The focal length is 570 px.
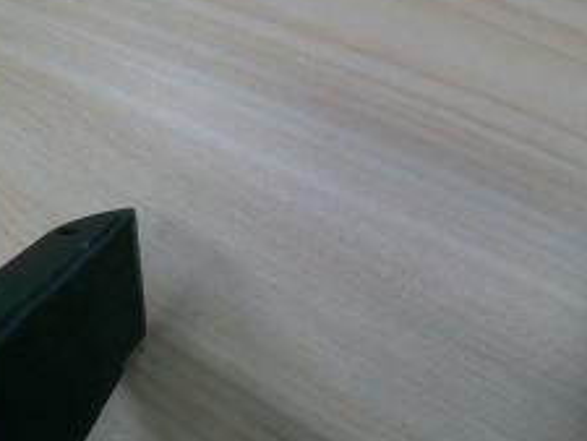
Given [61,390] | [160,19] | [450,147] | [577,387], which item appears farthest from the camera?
[160,19]

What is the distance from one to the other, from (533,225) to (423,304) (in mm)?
27

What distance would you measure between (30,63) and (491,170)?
0.343ft

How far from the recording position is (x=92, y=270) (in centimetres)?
7.1

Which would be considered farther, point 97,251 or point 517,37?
point 517,37

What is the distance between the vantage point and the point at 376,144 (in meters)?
0.116

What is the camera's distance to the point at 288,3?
133mm

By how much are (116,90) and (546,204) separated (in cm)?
9.4

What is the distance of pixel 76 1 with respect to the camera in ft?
0.455

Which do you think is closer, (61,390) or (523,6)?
(61,390)

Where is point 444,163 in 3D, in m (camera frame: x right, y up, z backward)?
(0.031, 0.012, -0.112)

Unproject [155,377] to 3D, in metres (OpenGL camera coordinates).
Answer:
(-0.023, -0.027, -0.102)

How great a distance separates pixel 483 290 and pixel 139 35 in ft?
0.312

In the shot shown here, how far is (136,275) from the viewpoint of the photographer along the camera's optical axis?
8.5cm

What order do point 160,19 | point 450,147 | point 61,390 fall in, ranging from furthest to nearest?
point 160,19
point 450,147
point 61,390

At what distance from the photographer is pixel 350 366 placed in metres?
0.099

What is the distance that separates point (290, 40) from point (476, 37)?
42 millimetres

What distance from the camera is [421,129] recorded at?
11.6 cm

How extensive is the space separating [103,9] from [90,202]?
51mm

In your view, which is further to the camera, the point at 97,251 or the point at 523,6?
the point at 523,6

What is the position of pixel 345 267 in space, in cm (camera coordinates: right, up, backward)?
(1.0, -0.9, -10.6)

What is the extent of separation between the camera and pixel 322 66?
0.125 metres

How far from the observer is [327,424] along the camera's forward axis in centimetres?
9.6
